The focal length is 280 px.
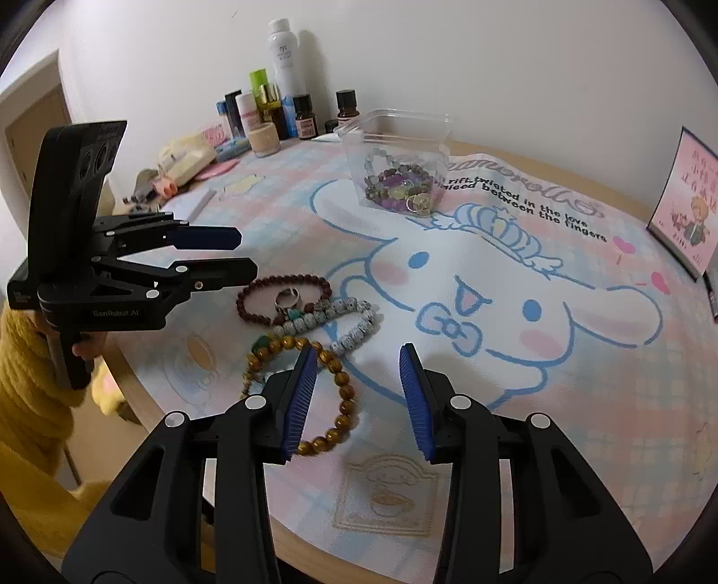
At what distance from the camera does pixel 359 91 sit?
1.291 feet

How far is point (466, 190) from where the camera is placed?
0.805 feet

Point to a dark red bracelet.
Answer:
(269, 288)

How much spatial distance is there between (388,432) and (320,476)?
4.0 centimetres

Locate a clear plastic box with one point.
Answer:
(397, 148)

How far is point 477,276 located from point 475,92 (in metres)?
0.323

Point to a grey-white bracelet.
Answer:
[355,324]

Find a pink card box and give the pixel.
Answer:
(687, 198)

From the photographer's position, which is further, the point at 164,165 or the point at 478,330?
the point at 164,165

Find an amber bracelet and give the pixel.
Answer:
(334, 404)

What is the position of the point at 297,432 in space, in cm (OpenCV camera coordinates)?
(-1.9, 4.7, 7.7)

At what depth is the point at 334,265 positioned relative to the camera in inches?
8.06

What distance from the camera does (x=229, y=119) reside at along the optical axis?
17.26 inches

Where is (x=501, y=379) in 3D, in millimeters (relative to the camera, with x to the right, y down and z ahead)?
(79, 52, 131)

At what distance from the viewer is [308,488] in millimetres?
103

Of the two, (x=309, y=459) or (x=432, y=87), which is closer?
(x=309, y=459)

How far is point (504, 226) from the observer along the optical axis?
21.2 cm

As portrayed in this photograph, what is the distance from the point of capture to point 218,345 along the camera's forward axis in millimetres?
165

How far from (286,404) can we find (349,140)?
0.201 metres

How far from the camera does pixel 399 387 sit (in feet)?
0.440

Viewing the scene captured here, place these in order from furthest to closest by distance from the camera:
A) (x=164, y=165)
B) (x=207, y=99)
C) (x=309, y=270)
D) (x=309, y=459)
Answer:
(x=207, y=99) → (x=164, y=165) → (x=309, y=270) → (x=309, y=459)

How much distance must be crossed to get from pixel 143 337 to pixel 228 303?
8.8 centimetres
